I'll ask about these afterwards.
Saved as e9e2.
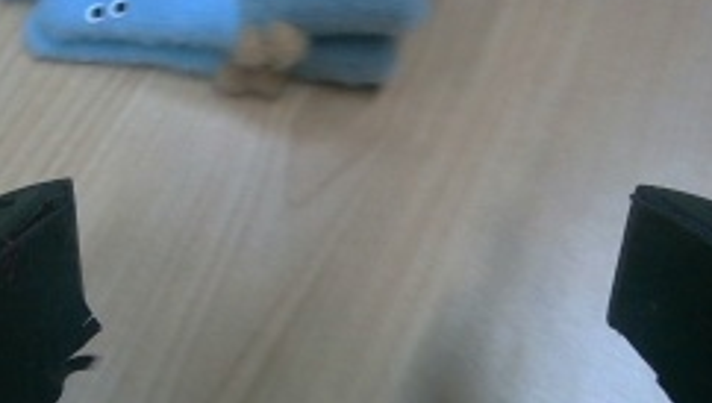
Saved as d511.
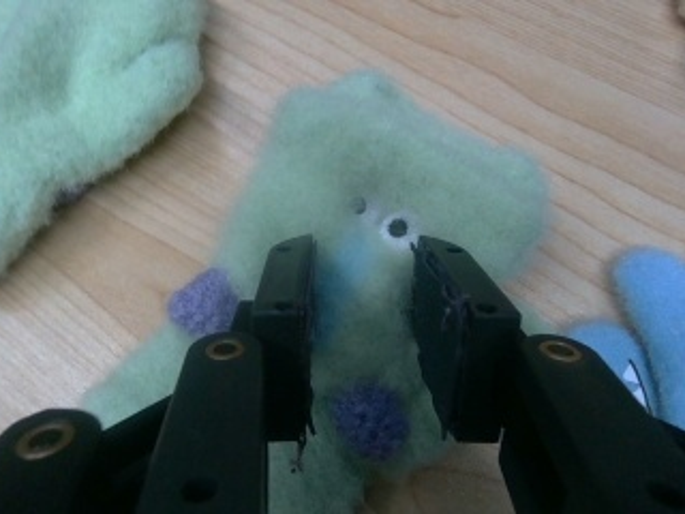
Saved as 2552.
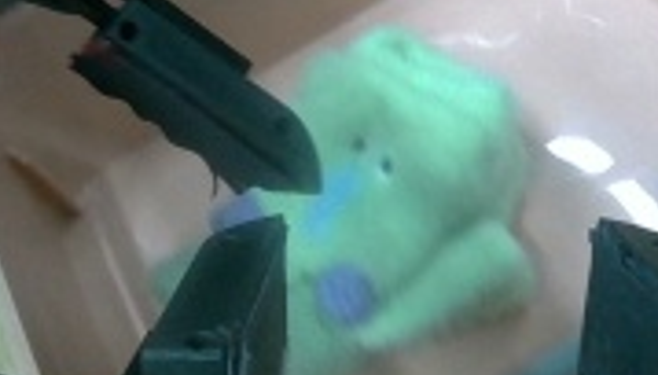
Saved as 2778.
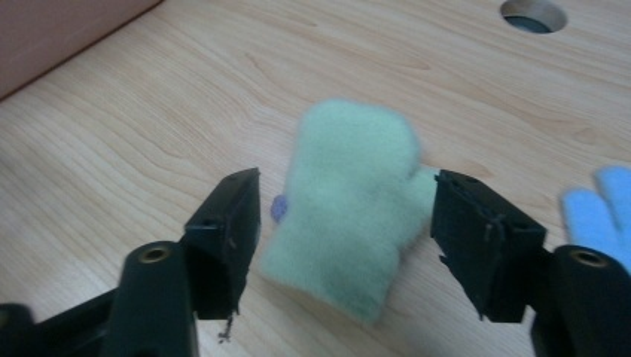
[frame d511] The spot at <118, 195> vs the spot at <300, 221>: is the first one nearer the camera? no
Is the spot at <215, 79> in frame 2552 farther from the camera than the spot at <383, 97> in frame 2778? no
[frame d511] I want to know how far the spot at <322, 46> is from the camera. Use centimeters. 15 centimeters
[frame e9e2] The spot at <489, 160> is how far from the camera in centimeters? 16 centimeters
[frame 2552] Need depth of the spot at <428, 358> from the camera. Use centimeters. 24 centimeters
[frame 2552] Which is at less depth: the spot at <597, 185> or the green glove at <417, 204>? the green glove at <417, 204>
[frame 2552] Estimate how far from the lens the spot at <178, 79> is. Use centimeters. 12 centimeters
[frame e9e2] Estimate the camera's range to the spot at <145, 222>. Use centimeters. 15 centimeters
